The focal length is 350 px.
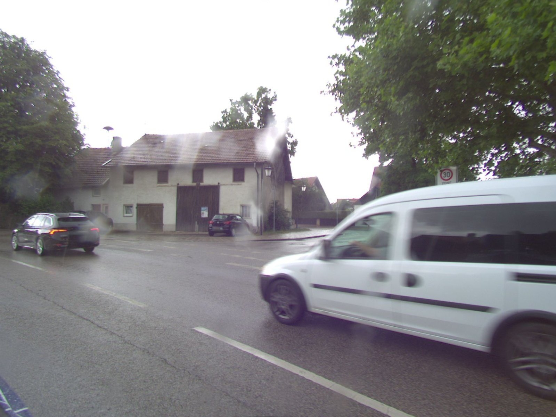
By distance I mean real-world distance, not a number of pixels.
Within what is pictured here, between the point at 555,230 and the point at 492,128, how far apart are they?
7649 millimetres

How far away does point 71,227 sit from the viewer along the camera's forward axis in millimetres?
10751

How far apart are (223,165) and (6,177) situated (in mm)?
14568

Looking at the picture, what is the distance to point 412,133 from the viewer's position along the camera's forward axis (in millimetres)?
12031

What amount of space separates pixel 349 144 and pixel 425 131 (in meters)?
4.37

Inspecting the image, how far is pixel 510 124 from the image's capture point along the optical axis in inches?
382

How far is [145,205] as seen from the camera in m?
28.0

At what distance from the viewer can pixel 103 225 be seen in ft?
37.5

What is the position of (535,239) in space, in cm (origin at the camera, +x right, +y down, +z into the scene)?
(208, 24, 287)

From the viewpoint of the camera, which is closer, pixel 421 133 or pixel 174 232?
pixel 421 133

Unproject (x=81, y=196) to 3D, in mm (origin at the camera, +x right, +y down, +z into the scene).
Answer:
(-16873, -1007, 29231)

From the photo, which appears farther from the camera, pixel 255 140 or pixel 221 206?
pixel 255 140

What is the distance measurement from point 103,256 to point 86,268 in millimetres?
2666

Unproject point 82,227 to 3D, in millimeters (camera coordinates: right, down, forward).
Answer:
(-6316, 581, 10999)

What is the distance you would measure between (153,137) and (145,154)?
15.8 ft

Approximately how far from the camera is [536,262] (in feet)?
9.17

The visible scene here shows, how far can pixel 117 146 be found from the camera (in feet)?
110

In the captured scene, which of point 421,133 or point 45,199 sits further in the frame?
point 45,199

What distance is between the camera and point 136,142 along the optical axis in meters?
32.7

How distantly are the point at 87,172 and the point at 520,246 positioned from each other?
34004 millimetres

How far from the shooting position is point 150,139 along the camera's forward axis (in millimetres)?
33222

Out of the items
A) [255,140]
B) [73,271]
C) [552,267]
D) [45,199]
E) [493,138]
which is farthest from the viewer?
[255,140]

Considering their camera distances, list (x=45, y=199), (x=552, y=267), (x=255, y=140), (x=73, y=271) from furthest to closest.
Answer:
(x=255, y=140) → (x=45, y=199) → (x=73, y=271) → (x=552, y=267)
